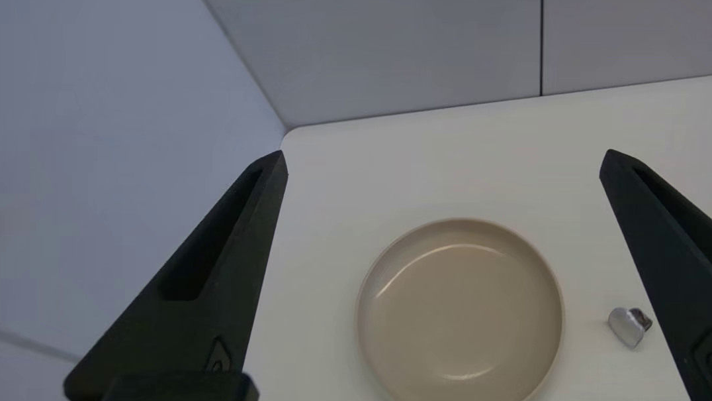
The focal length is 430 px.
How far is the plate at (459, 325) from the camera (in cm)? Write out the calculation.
Real size ≈ 21.1 cm
Opposite edges: (356, 313), (563, 313)
Size in the image = 563 - 356 = 207 px
Depth = focal length · real size / size in the image = 430 · 21.1 / 207 = 43.8 cm
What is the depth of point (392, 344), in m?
0.448
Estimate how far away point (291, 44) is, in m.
0.592
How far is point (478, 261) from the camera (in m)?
0.483
